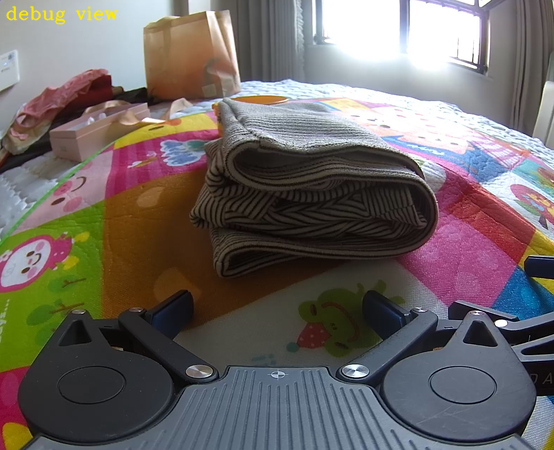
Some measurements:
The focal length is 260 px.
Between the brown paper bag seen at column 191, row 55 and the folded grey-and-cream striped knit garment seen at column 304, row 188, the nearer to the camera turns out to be the folded grey-and-cream striped knit garment.
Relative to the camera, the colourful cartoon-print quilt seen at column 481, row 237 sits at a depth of 8.4 inches.
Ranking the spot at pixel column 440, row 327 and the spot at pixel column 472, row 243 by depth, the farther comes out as the spot at pixel column 472, row 243.
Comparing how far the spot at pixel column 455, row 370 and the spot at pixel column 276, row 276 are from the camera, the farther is the spot at pixel column 276, row 276.
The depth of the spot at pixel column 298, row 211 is 7.3 inches.
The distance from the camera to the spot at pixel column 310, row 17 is 63.2 inches.
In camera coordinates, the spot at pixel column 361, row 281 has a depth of 7.4 inches.
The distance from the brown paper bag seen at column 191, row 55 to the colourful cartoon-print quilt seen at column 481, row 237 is 40.5 inches.
